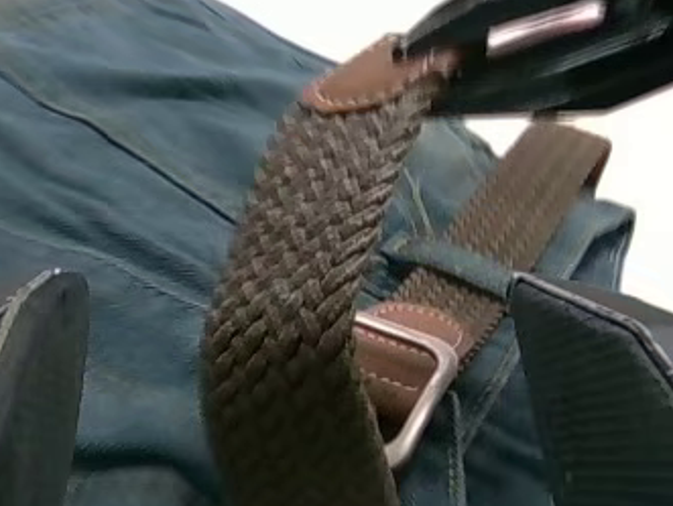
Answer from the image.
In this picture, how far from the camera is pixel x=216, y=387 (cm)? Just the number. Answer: 14.1
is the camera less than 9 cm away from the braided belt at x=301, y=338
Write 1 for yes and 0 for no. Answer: 0
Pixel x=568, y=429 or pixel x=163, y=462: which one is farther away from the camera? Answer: pixel x=163, y=462
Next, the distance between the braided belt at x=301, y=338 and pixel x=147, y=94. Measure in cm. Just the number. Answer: 24.0
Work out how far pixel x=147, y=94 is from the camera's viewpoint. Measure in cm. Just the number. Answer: 34.3
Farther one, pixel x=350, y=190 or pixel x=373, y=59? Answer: pixel x=373, y=59
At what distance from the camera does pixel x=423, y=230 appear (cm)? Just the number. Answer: 31.2
